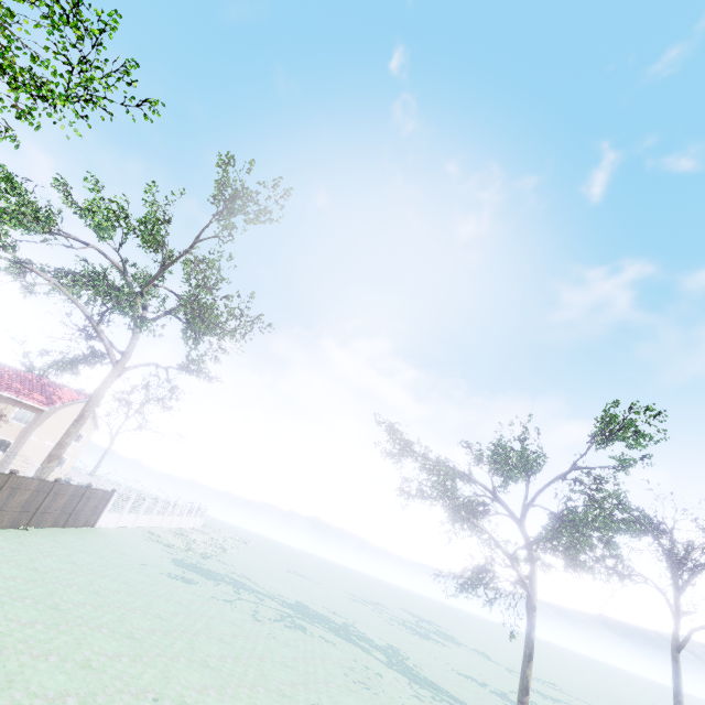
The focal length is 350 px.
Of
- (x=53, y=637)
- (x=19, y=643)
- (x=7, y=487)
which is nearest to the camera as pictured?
(x=19, y=643)

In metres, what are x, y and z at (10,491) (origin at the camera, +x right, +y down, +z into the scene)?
(-16.01, 6.52, 16.50)

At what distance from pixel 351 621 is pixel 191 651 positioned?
17.7 meters

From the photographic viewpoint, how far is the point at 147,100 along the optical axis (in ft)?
55.8

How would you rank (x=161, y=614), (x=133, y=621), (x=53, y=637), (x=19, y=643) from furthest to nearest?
1. (x=161, y=614)
2. (x=133, y=621)
3. (x=53, y=637)
4. (x=19, y=643)

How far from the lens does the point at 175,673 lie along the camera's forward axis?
9.84 metres

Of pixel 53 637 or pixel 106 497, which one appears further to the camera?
pixel 106 497

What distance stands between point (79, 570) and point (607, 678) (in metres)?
70.2

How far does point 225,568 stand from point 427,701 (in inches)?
696

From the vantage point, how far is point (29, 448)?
3616cm

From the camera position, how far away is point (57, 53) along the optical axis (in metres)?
15.2

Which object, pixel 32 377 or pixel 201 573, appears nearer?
pixel 201 573

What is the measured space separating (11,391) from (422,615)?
175 ft

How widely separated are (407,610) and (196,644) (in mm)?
39541

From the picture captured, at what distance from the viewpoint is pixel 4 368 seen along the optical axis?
41.1 m

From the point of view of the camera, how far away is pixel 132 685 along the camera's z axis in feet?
28.2

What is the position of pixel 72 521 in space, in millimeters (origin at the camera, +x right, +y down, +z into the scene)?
(-17273, 10418, 21719)

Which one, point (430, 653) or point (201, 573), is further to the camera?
point (430, 653)

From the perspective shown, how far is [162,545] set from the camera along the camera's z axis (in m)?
27.3

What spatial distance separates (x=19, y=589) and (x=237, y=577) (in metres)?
16.4

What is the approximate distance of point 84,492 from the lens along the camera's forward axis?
861 inches

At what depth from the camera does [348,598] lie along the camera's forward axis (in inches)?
1411

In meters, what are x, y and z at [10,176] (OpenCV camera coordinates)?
(-36.51, -18.75, 37.62)
